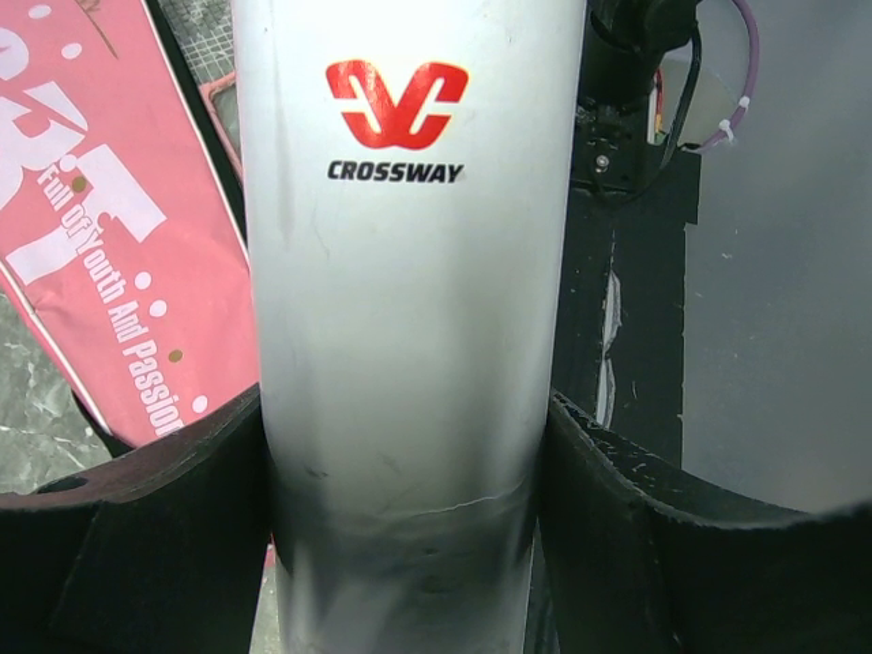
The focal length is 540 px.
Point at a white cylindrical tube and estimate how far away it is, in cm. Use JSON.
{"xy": [406, 126], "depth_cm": 7.9}
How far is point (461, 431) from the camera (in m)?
0.095
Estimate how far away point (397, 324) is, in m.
0.087
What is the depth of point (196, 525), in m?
0.085
